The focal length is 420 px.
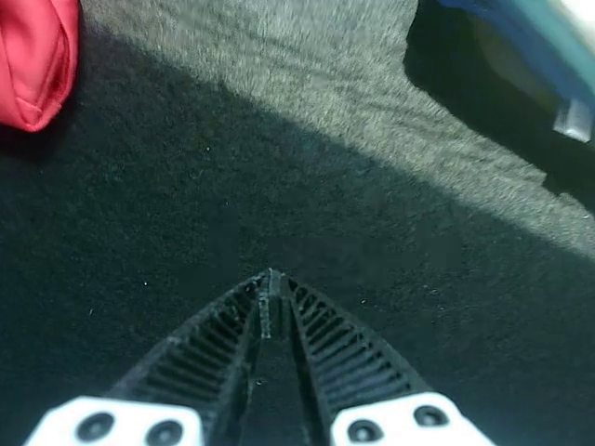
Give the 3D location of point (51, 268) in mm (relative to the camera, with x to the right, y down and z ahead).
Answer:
(-123, 21, 202)

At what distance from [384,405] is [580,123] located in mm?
209

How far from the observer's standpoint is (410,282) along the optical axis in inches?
9.07

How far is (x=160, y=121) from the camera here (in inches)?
8.12

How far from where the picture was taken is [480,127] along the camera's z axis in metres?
0.234

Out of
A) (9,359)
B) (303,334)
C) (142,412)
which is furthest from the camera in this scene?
(9,359)

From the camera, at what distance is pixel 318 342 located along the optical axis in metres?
0.101

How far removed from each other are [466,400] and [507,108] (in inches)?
6.55

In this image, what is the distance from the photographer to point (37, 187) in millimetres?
199

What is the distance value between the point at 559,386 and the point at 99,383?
25.8cm

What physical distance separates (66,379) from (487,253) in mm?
229

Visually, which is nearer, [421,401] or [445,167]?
[421,401]

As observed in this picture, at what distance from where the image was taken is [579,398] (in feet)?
0.839

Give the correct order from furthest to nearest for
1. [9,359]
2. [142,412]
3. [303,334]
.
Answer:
[9,359]
[303,334]
[142,412]

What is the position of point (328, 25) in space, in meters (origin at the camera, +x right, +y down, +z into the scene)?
(0.010, -0.103, 0.219)

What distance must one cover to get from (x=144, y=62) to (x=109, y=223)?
0.080m

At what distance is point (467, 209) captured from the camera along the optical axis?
234 millimetres

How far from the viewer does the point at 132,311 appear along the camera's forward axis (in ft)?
0.688

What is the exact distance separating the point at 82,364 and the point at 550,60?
26.5cm

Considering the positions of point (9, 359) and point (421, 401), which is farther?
point (9, 359)

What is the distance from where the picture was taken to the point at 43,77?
185mm

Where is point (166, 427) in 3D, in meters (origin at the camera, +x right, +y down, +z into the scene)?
(-0.025, 0.035, 0.073)

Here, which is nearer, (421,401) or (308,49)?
(421,401)
